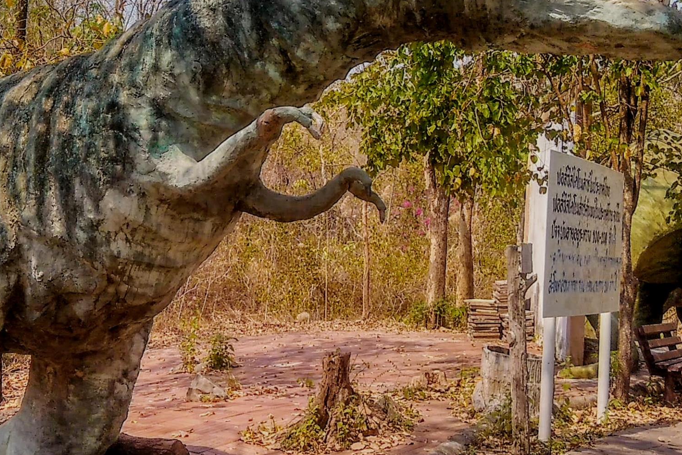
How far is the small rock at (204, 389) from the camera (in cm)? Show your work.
Edge pixels: (186, 394), (227, 392)
True span ≈ 38.1 cm
Apparent span = √((227 − 186)² + (394 − 392)²) = 41 px
Focal length ≈ 830 px
Depth = focal length × true span ÷ apparent span = 830 × 38.1 ÷ 41 = 771.3 cm
